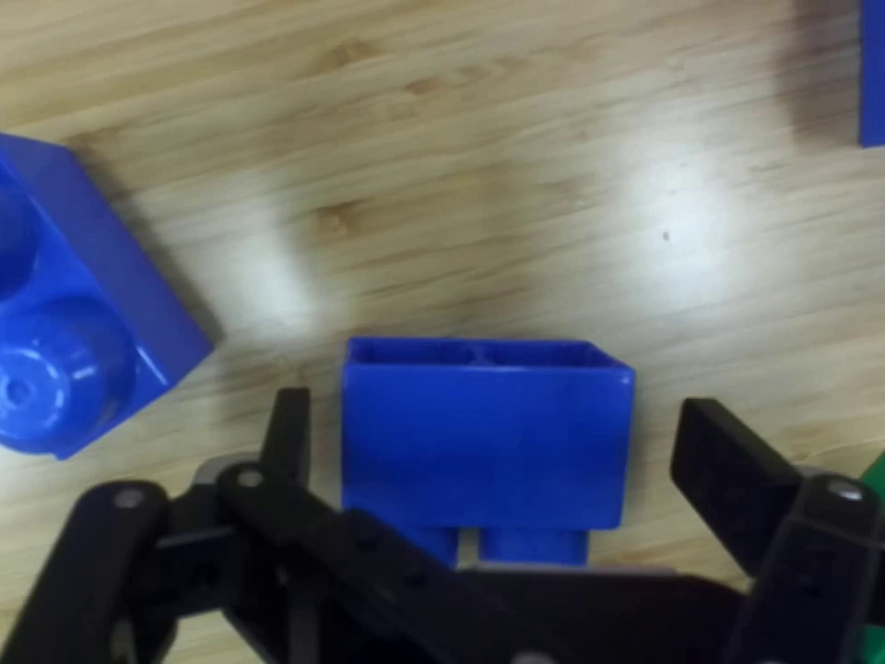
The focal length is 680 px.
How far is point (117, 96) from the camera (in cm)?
16.5
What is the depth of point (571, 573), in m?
0.097
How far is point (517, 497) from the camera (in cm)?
14.9
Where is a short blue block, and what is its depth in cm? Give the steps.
Position in the image: (489, 420)
Endpoints: (342, 449), (627, 454)
Apparent size = √((627 − 342)² + (454 − 449)²) = 285 px
Physical size ≈ 6.2 cm
Distance from the camera = focal length × physical size / apparent size = 680 × 6.2 / 285 = 14.8 cm
